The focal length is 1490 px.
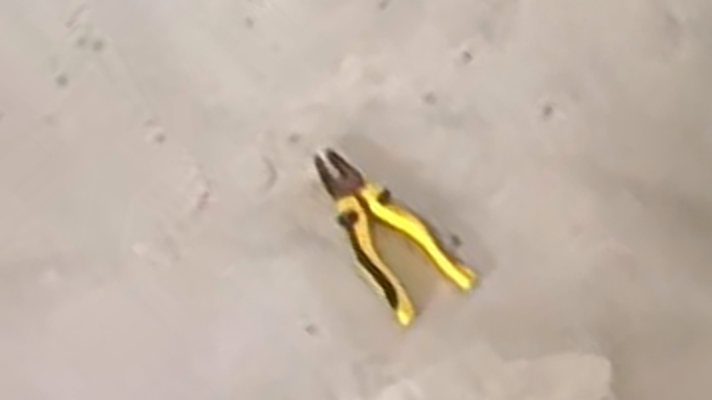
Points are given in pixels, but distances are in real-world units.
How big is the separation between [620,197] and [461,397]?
0.249 m

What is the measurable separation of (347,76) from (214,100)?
0.409 feet

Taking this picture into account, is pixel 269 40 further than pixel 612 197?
Yes

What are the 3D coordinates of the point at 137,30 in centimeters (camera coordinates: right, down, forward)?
(-20.8, -16.1, 143.2)

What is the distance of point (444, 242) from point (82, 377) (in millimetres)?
312

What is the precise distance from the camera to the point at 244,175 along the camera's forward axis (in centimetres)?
131.3

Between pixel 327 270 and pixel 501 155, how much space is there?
205 millimetres

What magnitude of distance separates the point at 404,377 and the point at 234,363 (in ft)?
0.465

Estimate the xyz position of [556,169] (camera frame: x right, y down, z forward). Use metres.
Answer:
(0.177, -0.027, 1.308)

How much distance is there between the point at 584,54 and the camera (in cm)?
137.3

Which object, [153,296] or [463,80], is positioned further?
[463,80]

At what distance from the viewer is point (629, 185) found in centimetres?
128.5

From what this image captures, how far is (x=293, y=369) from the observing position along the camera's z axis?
1.185 metres

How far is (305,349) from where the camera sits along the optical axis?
119.3 cm

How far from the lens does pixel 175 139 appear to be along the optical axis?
134.5cm

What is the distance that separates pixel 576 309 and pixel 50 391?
427mm

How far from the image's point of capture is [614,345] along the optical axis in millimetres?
1183

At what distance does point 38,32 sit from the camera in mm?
1425

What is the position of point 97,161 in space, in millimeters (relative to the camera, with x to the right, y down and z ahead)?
(-228, -34, 1323)

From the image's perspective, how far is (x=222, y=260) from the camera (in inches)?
49.07
